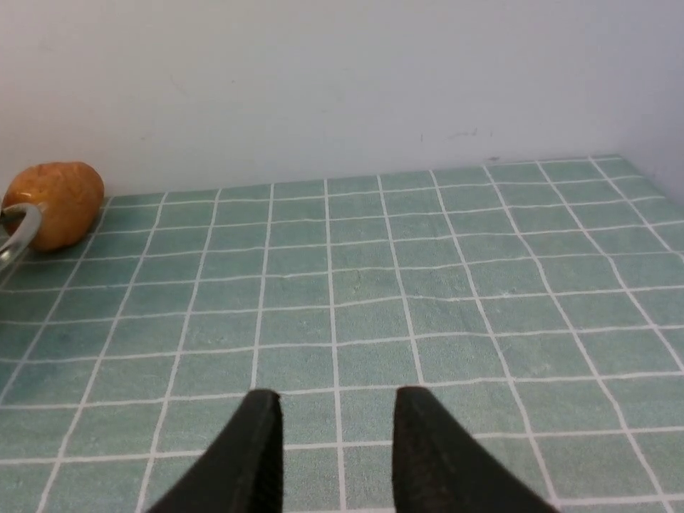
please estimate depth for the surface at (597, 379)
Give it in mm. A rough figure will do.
It's roughly 344 mm from the lens.
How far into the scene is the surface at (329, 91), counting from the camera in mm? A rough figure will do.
Around 531 mm.
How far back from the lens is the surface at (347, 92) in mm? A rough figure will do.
Depth: 533 mm.
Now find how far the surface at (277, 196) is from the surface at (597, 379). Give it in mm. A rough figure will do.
Roughly 307 mm.
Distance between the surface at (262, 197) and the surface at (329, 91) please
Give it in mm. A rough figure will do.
That's roughly 105 mm.
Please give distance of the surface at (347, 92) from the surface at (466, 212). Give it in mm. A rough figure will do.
It comes to 138 mm.
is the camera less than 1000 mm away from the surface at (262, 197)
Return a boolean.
True
